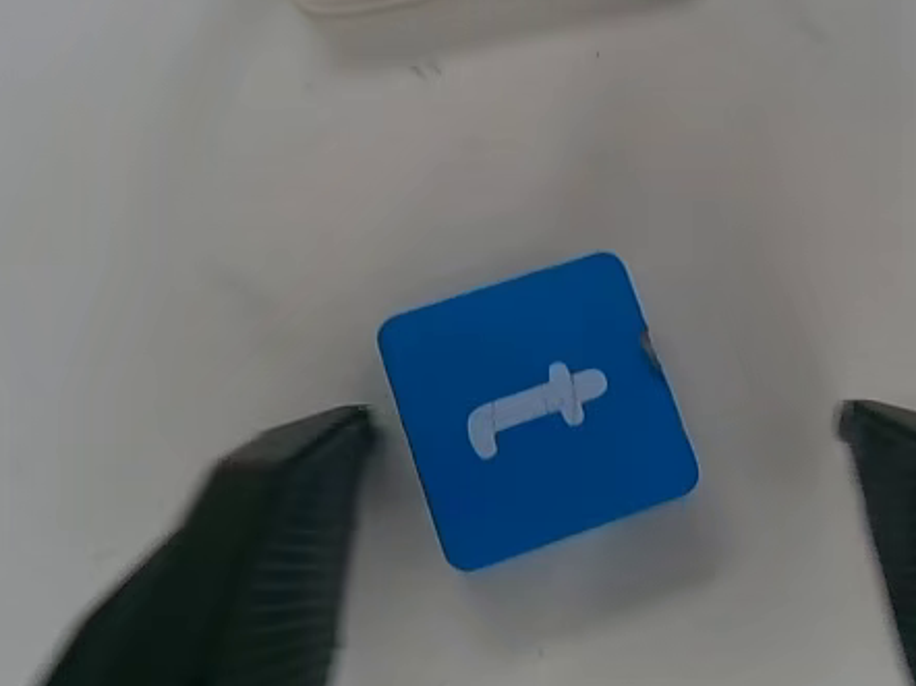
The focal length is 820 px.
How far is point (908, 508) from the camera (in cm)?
8.4
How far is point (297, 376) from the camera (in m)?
0.105
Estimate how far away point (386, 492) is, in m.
0.103
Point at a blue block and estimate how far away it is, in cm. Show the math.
Position in the image: (537, 411)
Opposite edges: (412, 450), (658, 368)
Size in pixels = sqrt((658 - 412)**2 + (450 - 368)**2) = 259 px
Physical size ~ 3.0 cm
Depth = focal length * physical size / size in pixels = 820 * 3.0 / 259 = 9.5 cm
